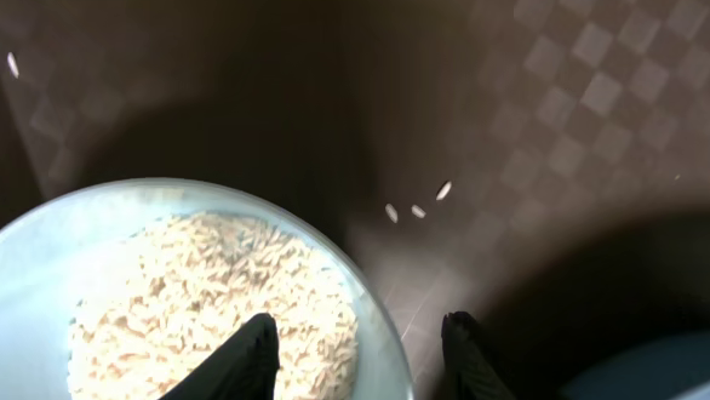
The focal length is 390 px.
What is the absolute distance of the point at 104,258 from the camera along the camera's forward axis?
0.409 ft

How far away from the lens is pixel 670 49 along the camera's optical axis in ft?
0.441

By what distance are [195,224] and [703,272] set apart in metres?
0.184

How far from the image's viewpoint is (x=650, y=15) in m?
0.133

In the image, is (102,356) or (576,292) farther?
(576,292)

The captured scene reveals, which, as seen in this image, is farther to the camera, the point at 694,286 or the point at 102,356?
the point at 694,286

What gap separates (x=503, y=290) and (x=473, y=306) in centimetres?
1.2

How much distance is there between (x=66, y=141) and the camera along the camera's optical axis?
134 mm

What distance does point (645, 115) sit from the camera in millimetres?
137

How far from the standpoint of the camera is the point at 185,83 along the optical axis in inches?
5.23

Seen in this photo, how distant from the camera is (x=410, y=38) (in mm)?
133

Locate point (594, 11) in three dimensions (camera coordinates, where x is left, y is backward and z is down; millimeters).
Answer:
(-83, -132, -65)

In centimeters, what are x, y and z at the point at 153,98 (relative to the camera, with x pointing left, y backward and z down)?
(6.8, -13.3, -3.4)

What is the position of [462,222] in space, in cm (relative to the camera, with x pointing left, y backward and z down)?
(-3.8, -14.0, 0.8)

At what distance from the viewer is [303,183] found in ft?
0.451

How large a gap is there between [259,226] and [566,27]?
4.91 inches

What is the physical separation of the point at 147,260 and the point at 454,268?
104mm

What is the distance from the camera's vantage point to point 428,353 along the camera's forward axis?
14.6 cm

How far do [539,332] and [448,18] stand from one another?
0.386ft

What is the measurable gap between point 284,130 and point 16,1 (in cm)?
9.6
